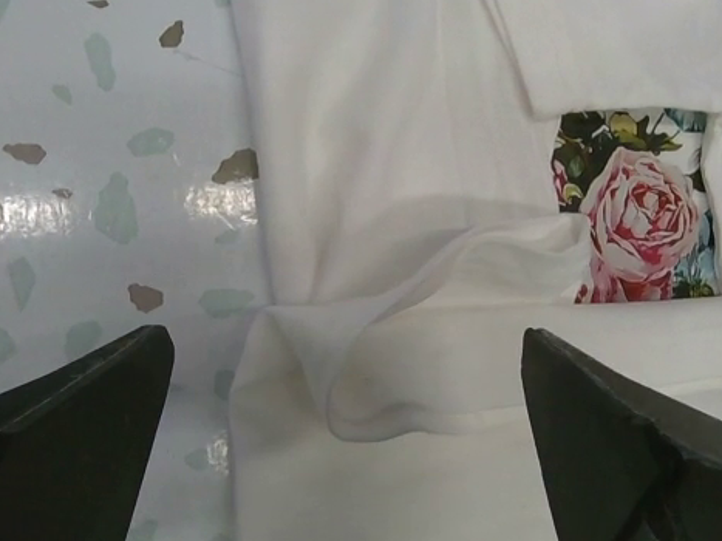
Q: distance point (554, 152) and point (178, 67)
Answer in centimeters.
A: roughly 14.3 centimeters
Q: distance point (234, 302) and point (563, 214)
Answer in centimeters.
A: roughly 12.4 centimeters
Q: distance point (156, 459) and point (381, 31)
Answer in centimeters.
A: roughly 16.4 centimeters
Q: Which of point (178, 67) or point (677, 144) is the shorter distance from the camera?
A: point (178, 67)
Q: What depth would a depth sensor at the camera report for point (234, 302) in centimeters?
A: roughly 20.2 centimeters
